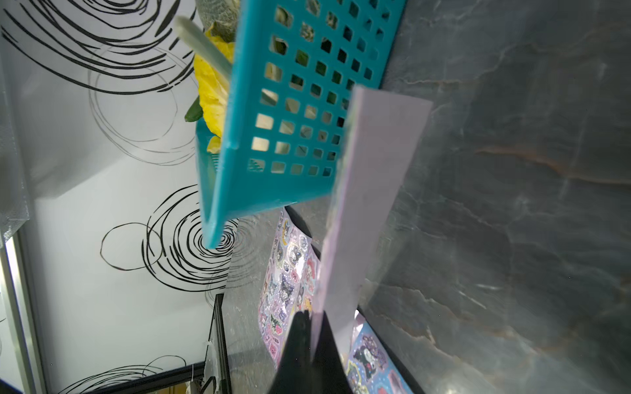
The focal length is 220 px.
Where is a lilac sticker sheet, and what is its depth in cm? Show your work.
Location: (292, 264)
Edges: (275, 364), (298, 229)
Span in pixels = √((298 - 275)² + (364 - 229)²) = 137 px
Actual span ≈ 16.2 cm
Distance = focal length × actual span / span in pixels = 220 × 16.2 / 137 = 26.0 cm
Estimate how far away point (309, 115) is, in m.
0.126
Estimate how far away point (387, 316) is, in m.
0.140
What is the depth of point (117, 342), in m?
0.587
